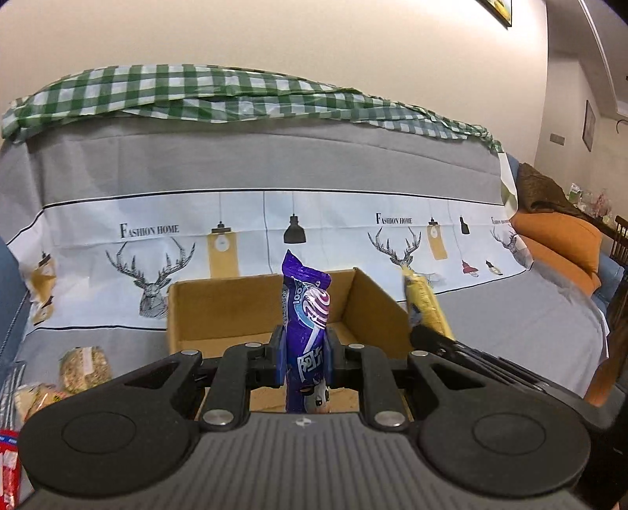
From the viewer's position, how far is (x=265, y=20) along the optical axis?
580 millimetres

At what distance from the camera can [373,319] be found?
416 millimetres

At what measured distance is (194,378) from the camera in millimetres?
84

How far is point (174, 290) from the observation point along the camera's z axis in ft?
1.092

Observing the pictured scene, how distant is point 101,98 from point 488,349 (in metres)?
0.928

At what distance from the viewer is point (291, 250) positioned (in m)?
0.655

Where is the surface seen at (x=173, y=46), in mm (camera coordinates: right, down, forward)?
(-332, -543, 523)

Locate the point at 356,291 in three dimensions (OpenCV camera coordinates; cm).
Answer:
(8.0, 4.5, 44.9)

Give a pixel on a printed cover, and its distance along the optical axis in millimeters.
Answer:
[352,165], 702 millimeters

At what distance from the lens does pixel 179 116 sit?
0.481 metres

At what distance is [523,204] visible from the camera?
1.036 metres

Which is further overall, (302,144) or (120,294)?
(302,144)

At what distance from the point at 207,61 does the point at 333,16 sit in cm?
40.2

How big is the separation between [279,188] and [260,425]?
614 mm

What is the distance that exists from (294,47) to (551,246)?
1.207 metres

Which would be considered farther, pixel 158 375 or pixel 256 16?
pixel 256 16

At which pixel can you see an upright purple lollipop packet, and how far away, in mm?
[304, 325], 137 mm

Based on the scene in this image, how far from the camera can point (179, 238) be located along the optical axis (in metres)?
0.561

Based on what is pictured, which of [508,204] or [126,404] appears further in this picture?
[508,204]

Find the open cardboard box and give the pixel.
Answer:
[219,310]
